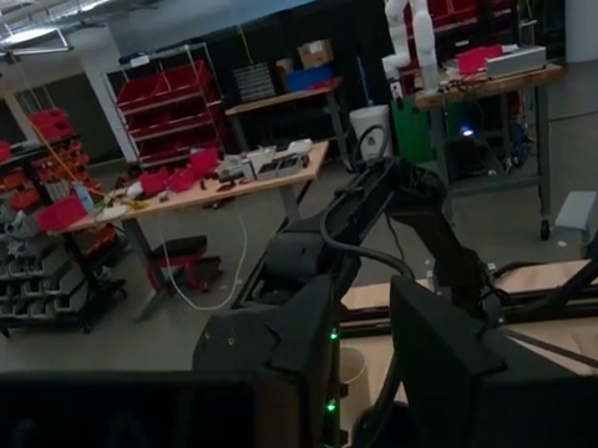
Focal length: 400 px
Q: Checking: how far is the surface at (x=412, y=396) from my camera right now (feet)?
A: 0.3 feet
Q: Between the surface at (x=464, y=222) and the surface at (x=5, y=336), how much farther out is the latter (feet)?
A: 1.5 feet
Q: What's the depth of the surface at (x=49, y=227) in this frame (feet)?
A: 9.3 feet
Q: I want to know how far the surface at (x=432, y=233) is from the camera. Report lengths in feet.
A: 2.0 feet
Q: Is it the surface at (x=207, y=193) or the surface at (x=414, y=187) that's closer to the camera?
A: The surface at (x=414, y=187)
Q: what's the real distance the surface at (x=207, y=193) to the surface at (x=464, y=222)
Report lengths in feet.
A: 6.0 feet
